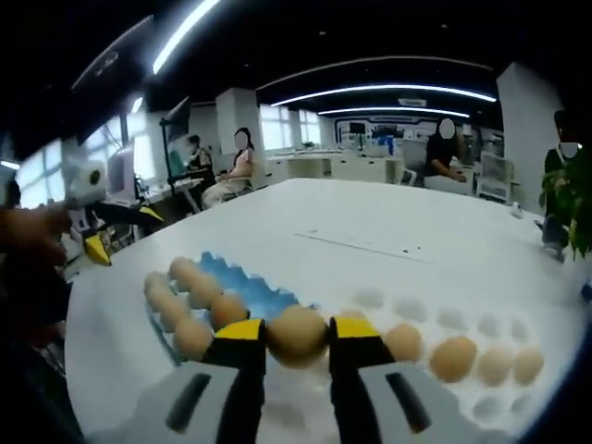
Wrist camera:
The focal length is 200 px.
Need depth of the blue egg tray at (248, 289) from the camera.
23.5 cm
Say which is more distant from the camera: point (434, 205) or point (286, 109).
Point (286, 109)
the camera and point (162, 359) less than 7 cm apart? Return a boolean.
False
